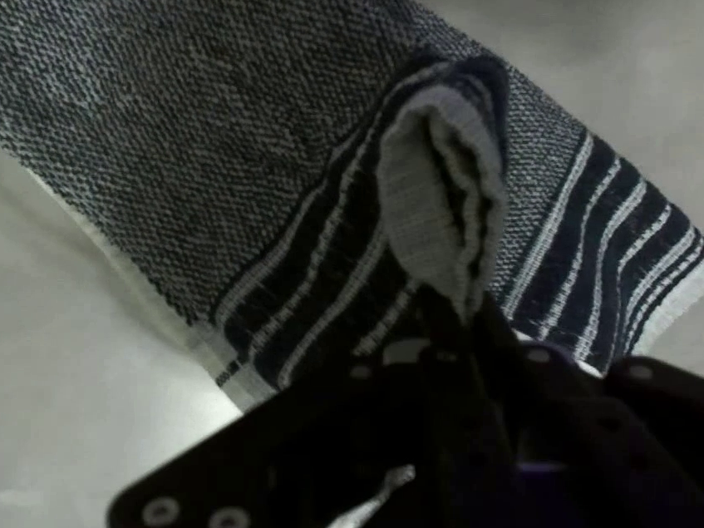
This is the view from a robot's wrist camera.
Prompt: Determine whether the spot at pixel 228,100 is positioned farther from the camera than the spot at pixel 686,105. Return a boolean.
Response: false

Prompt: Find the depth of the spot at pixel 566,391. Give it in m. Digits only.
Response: 0.110

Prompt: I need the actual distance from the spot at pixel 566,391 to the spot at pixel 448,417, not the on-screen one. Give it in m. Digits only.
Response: 0.026

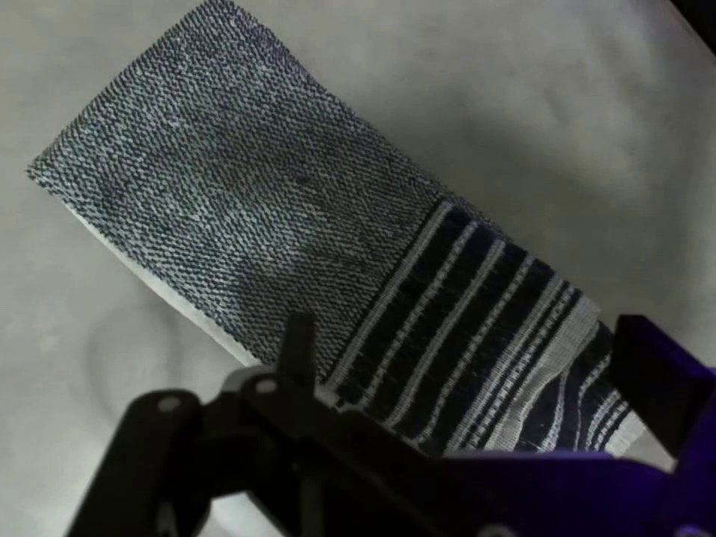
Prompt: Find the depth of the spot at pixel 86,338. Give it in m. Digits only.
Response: 0.306

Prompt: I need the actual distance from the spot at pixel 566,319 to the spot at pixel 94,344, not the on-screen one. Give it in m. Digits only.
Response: 0.271

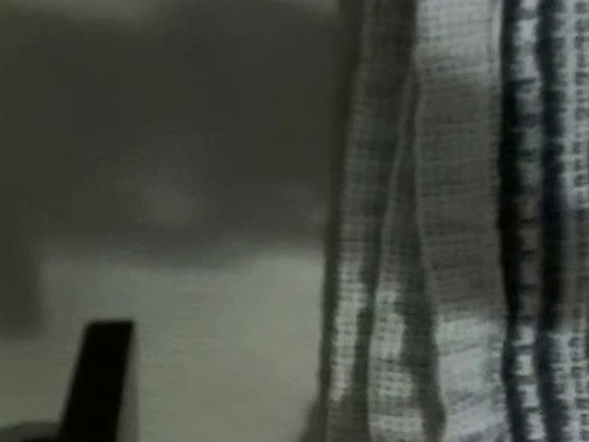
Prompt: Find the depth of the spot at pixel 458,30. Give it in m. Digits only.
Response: 0.162

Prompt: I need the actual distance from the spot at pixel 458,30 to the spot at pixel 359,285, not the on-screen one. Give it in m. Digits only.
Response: 0.047

